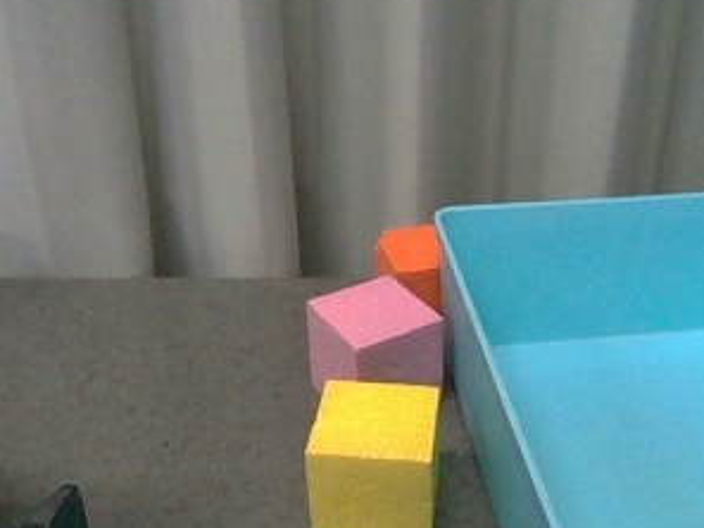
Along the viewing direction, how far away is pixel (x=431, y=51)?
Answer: Approx. 26.1 inches.
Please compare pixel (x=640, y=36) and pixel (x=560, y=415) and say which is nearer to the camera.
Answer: Pixel (x=560, y=415).
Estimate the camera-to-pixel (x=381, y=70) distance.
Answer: Approx. 26.9 inches.
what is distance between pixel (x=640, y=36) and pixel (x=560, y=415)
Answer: Approx. 10.5 inches.
